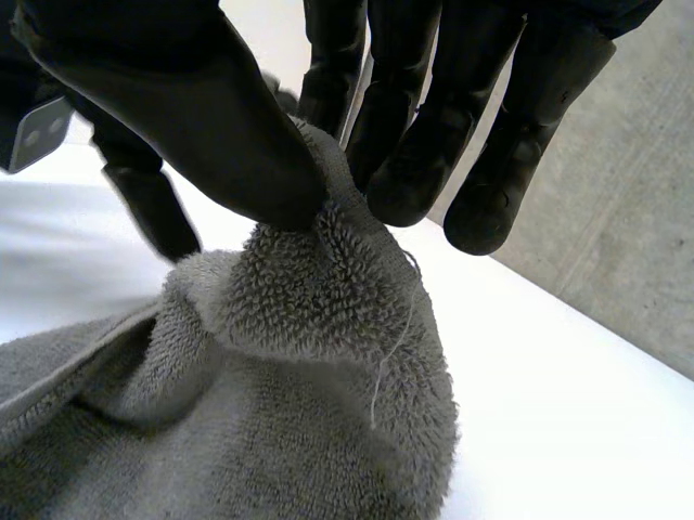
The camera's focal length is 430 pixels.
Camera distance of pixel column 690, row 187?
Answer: 21.5 in
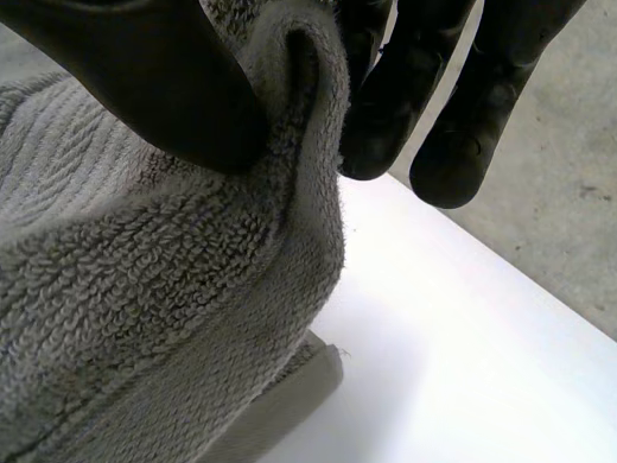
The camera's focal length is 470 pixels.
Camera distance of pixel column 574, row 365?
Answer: 11.2 in
